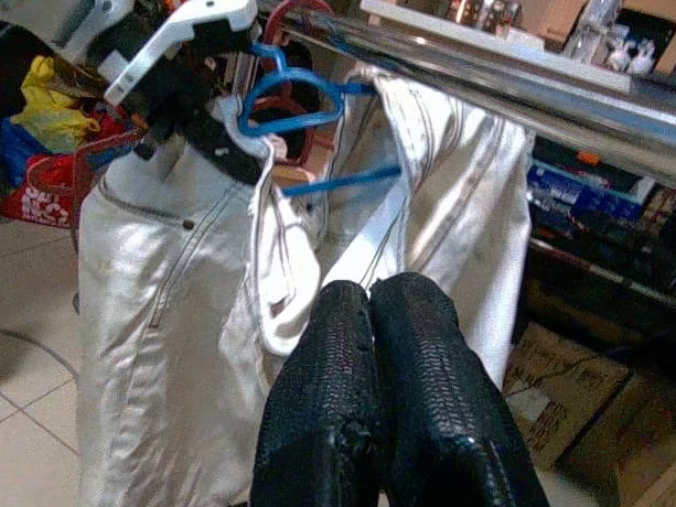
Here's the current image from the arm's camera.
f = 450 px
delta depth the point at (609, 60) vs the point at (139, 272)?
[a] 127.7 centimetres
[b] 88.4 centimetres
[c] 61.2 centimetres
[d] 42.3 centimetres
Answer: b
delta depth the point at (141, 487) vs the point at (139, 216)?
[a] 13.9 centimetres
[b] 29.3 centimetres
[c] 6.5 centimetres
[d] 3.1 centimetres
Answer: c
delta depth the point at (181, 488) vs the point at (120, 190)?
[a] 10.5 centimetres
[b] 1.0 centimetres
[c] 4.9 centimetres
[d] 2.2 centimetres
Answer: a
